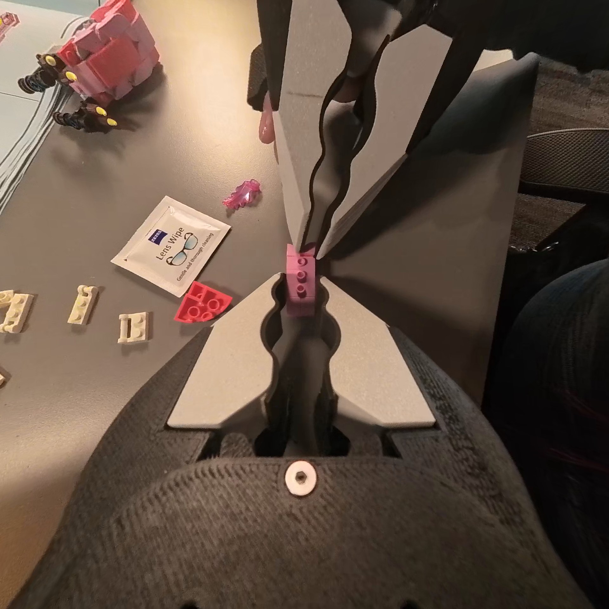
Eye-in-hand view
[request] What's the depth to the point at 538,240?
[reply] 936 millimeters.
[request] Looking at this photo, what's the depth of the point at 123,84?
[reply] 185 millimeters.
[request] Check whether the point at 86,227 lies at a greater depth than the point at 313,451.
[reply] Yep.
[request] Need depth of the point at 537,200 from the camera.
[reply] 991 millimeters.
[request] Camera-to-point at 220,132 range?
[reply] 187 millimeters.
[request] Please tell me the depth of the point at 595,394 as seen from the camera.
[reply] 151 millimeters.
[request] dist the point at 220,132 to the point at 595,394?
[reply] 297 millimeters.
